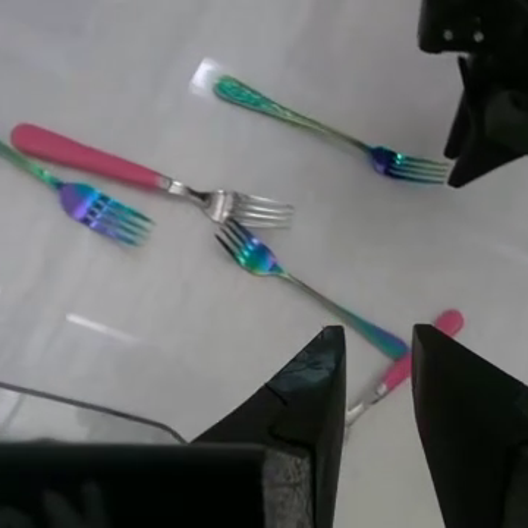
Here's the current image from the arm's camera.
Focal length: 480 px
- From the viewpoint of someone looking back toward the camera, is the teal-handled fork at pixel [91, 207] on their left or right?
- right
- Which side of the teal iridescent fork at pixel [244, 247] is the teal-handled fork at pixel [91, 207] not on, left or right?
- right
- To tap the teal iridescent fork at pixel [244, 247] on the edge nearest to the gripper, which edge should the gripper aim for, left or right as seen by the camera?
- right
